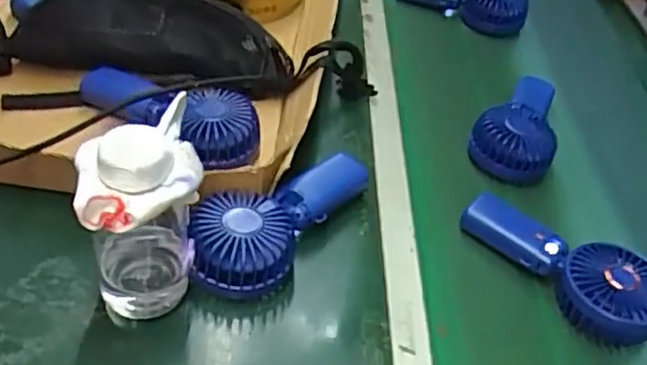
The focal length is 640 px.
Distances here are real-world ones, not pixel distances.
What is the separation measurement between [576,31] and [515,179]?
1.242 ft

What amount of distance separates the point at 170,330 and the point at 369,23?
502mm

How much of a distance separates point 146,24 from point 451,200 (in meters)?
0.610

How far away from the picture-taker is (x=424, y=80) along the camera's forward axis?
3.199 ft

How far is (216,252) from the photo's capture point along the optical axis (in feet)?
1.554

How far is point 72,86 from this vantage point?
630mm

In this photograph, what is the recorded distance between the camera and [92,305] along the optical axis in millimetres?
472

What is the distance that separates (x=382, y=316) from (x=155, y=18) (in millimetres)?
367

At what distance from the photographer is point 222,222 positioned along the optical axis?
49.0cm

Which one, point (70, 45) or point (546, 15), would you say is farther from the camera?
point (546, 15)

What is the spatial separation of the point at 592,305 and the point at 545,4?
56.2cm

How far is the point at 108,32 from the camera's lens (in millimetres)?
630

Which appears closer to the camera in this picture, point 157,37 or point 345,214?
point 345,214

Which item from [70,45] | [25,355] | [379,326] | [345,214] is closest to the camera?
[25,355]

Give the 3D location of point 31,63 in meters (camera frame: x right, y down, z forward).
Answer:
(-0.290, -0.118, 0.636)

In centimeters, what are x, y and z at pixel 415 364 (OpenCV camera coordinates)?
(7.0, 13.8, 48.6)

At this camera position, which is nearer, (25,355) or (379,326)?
(25,355)

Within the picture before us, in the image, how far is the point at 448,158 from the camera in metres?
1.051

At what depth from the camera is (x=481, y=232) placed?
591 millimetres

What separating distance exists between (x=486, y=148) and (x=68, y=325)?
0.416 metres

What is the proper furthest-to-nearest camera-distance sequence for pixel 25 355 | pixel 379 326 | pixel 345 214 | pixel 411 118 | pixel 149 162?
pixel 411 118 > pixel 345 214 > pixel 379 326 > pixel 25 355 > pixel 149 162

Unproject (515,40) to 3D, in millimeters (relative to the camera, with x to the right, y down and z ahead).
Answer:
(270, -198, 899)

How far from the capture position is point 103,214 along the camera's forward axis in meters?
0.380
